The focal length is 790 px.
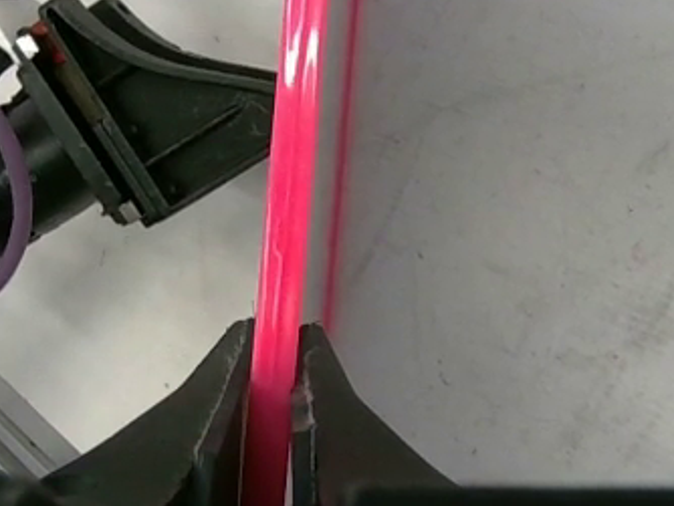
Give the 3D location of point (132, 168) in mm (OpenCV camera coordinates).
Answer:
(-85, -35, 326)

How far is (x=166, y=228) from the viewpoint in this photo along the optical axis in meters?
0.462

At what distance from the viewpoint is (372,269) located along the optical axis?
0.378 metres

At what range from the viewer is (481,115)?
1.163 ft

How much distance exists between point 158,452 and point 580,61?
29.0 centimetres

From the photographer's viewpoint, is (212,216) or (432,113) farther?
(212,216)

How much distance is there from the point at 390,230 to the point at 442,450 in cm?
10.3

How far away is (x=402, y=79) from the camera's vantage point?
38.0cm

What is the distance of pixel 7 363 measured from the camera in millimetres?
540

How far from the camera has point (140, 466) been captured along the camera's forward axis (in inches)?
3.34

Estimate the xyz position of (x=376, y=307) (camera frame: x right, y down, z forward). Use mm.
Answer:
(18, 26, 373)

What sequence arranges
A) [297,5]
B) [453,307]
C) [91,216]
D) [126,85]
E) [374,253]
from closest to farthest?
[297,5], [126,85], [453,307], [374,253], [91,216]

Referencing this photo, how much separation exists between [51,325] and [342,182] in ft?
0.790

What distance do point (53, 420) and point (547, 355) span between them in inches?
12.97

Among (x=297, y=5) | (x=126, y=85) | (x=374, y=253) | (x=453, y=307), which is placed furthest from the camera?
(x=374, y=253)

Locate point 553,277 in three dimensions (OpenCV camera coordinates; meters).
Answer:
(0.089, 0.010, 0.327)

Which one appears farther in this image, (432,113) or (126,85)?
(432,113)

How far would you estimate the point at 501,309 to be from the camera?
338mm

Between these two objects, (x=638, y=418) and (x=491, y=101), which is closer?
(x=638, y=418)

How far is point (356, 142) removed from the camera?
0.391 meters

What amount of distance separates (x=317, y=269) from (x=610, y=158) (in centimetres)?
14.8

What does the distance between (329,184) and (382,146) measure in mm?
34

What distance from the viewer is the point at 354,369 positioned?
376 millimetres
